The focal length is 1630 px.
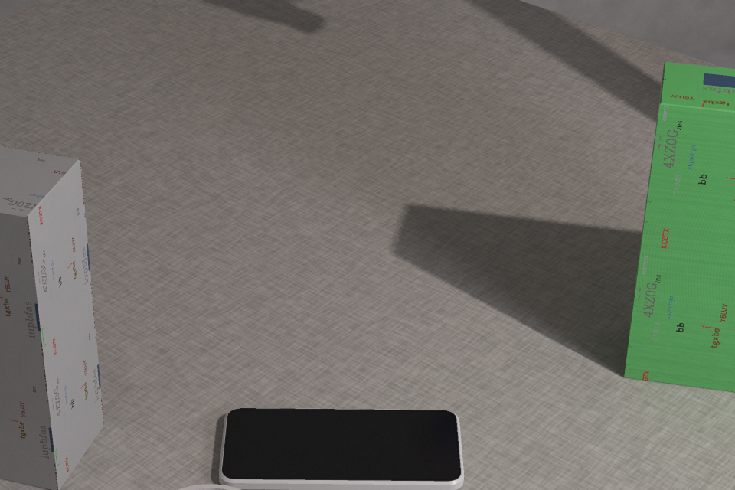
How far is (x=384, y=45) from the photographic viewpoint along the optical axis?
5.079ft

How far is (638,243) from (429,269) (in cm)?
16.8

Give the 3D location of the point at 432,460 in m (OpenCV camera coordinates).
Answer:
(0.041, 0.136, 1.028)

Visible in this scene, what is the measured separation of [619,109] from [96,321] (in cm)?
53.7

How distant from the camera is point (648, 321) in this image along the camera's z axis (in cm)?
108.9

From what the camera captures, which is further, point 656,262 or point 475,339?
point 475,339

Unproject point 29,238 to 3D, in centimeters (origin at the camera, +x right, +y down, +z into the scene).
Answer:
(-18.9, -0.4, 90.8)

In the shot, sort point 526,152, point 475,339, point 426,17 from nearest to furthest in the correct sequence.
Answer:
point 475,339
point 526,152
point 426,17

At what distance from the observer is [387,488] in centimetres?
101.3

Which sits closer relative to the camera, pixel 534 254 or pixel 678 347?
pixel 678 347

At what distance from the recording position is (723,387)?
3.625 feet

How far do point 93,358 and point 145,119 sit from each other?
432 millimetres

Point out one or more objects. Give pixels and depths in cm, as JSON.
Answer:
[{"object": "phone", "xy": [341, 449], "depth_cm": 103.5}]

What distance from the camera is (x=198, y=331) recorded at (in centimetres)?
115.4

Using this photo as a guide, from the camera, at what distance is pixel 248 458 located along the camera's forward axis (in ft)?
3.368

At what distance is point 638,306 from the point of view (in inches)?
42.68

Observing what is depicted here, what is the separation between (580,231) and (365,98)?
0.905 ft

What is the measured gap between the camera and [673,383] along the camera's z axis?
1112mm
